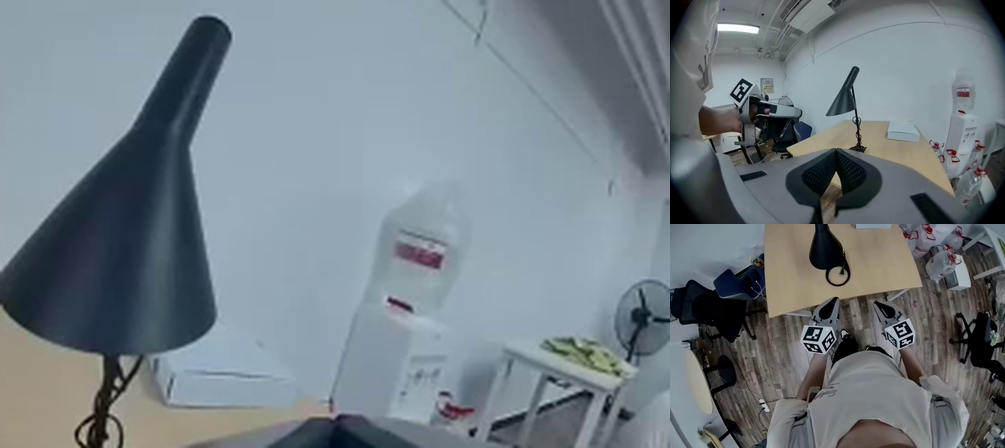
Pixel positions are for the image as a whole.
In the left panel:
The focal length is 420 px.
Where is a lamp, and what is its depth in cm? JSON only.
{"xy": [116, 258], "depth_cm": 22.7}
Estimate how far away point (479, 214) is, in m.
2.02
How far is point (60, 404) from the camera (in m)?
0.52
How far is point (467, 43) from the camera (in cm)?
180.8
